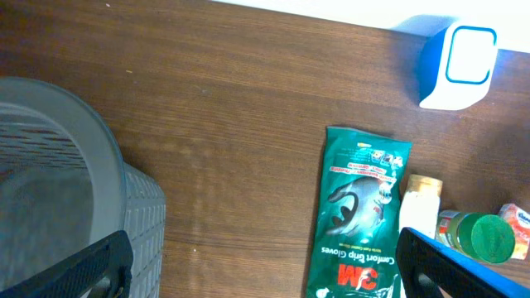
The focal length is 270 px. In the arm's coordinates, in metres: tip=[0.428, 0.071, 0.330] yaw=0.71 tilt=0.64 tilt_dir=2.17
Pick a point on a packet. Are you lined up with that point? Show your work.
Packet: pixel (354, 271)
Going straight down, the gripper lands at: (247, 208)
Gap right in the picture ≈ 0.163 m
Gap up in the picture ≈ -0.093 m
Picture right, in the arm's axes = (cos(yaw), sin(yaw)) = (cos(0.71), sin(0.71)) = (0.758, 0.652)
Picture up, in the arm's axes = (-sin(yaw), cos(yaw)) = (-0.652, 0.758)
Move = gap right × picture right + gap up × picture up = 0.163 × (0.758, 0.652) + (-0.093) × (-0.652, 0.758) = (0.184, 0.036) m
Target = tip + move = (0.428, 0.071) + (0.184, 0.036) = (0.612, 0.107) m
Distance to move = √(0.184² + 0.036²) = 0.187 m
Lined up (within 0.02 m)? 0.187 ≥ 0.02, so no
